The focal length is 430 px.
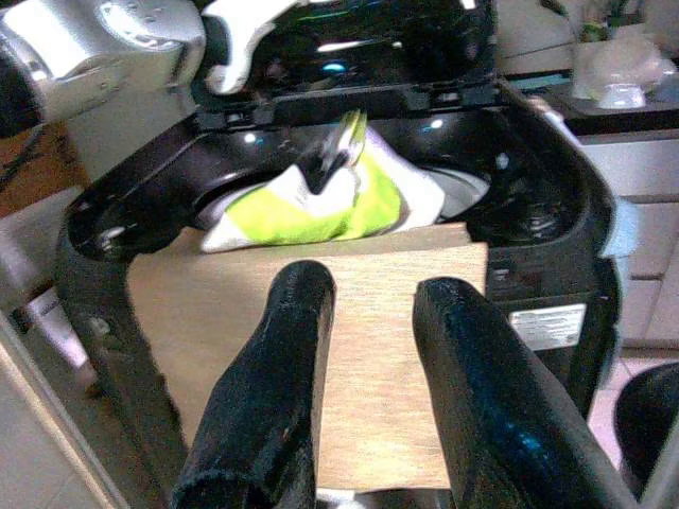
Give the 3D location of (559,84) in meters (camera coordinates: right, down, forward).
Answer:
(0.558, -0.417, 1.071)

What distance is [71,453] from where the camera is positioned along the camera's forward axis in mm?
627

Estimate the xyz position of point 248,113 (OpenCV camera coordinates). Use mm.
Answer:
(-157, -238, 749)

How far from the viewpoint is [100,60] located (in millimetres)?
239

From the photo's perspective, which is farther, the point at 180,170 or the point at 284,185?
the point at 180,170

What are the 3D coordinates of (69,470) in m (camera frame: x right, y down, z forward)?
(-0.405, 0.333, 0.642)

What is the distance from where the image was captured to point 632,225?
32.9 cm

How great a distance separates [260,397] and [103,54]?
251 millimetres

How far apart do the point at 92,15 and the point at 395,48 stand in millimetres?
493

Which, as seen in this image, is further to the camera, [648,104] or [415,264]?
[648,104]

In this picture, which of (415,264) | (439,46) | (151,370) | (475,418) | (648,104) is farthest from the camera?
(648,104)

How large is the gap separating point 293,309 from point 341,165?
1.250 ft

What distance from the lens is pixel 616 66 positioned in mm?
875

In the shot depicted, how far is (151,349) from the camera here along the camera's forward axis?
453mm

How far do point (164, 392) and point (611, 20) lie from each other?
1.482 metres

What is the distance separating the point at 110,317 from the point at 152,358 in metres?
0.062

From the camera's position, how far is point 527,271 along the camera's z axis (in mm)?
339

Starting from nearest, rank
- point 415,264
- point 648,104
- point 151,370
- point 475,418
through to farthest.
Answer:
point 475,418 → point 415,264 → point 151,370 → point 648,104

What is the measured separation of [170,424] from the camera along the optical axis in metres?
0.508

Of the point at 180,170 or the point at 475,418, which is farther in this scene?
the point at 180,170

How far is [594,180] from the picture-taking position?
0.340m

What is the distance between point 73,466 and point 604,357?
0.709 meters

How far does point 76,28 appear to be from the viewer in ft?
0.748
